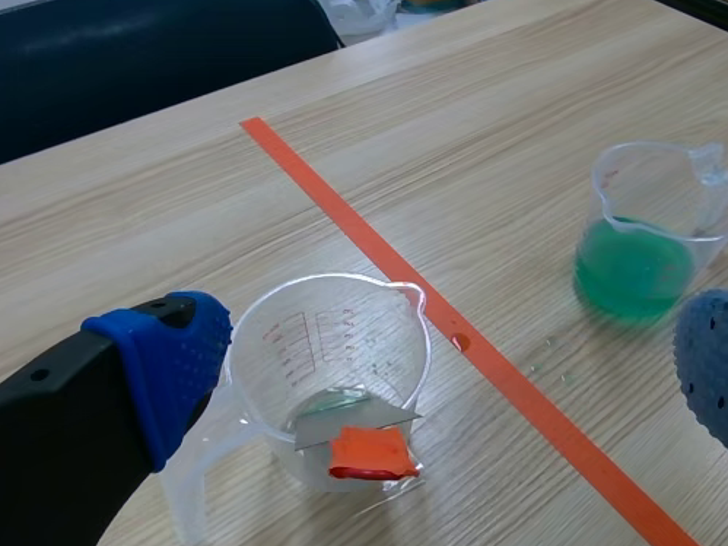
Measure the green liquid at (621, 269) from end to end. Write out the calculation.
Actual span ≈ 6.9 cm
Opposite edges: (576, 256), (684, 289)
Span in the image = √((684 - 576)² + (289 - 256)²) = 113 px
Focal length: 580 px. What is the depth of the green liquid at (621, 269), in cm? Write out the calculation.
Distance from the camera = focal length · actual span / span in the image = 580 · 6.9 / 113 = 35.4 cm
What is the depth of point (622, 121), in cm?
53.8
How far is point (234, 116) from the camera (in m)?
0.526
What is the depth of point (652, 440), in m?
0.327
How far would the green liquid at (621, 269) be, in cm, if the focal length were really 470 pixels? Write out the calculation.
Distance from the camera = focal length · actual span / span in the image = 470 · 6.9 / 113 = 28.7 cm
